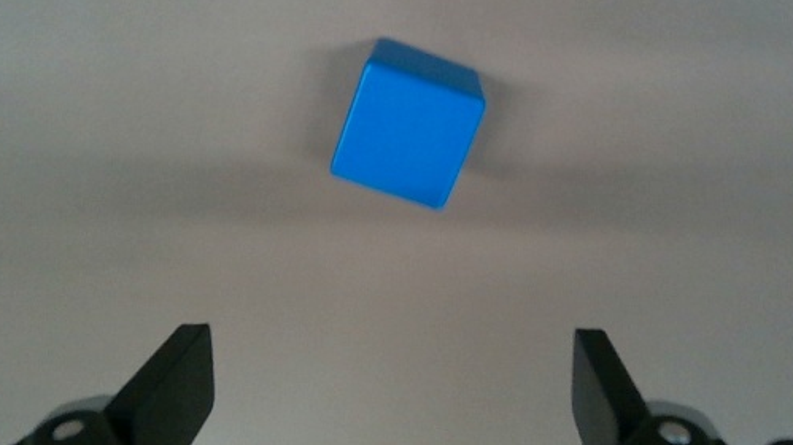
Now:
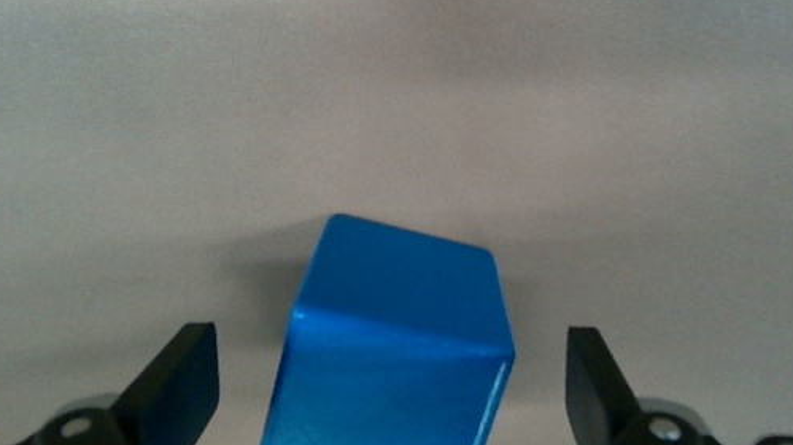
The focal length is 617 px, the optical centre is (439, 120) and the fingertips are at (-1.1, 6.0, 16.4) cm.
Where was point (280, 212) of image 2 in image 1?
[346, 31]
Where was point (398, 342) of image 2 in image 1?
[420, 86]
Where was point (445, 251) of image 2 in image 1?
[450, 65]
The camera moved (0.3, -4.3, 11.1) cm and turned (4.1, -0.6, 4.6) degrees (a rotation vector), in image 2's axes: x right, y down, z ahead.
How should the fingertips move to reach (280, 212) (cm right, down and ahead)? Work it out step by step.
Match in image 1: (346, 31)
Lens distortion: small
Corrected for the turn = (346, 31) rotated by (-4.1, 0.6, -4.6) degrees = (348, 83)
Parallax in y = 83 - 212 = -129 px
Pixels from centre = 83 - 120 = -37 px
Depth = (focal length * move down - pixels from centre * move ahead) / parallax = (617 * (-4.3) - (-37) * 11.1) / (-129) = (-2653.1 - (-410.7)) / (-129) = -2242.4 / (-129) = 17.4 cm
Right of the camera = (x - centre x) * depth / focal length = (280 - 439) * 17.4 / 617 = -4.5 cm
Down from the camera = (y - centre y) * depth / focal length = (212 - 120) * 17.4 / 617 = 2.6 cm
Offset = (right, down, depth) - fingertips = (-4.5, 2.6, 17.4) - (-1.1, 6.0, 16.4) = (-3.4, -3.4, 1.0) cm
Would closing now pinch that exact spot? no
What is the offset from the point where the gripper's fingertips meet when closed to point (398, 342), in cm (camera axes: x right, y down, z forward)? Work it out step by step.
Match in image 1: (420, 86)
Lens distortion: small
Corrected for the turn = (420, 86) rotated by (-4.1, 0.6, -4.6) degrees = (426, 132)
Parallax in y = 132 - 342 = -210 px
Pixels from centre = 132 - 120 = 12 px
Depth = (focal length * move down - pixels from centre * move ahead) / parallax = (617 * (-4.3) - 12 * 11.1) / (-210) = (-2653.1 - 133.2) / (-210) = -2786.3 / (-210) = 13.3 cm
Right of the camera = (x - centre x) * depth / focal length = (398 - 439) * 13.3 / 617 = -0.9 cm
Down from the camera = (y - centre y) * depth / focal length = (342 - 120) * 13.3 / 617 = 4.8 cm
Offset = (right, down, depth) - fingertips = (-0.9, 4.8, 13.3) - (-1.1, 6.0, 16.4) = (0.2, -1.2, -3.1) cm
Would closing now pinch that exact spot? maybe
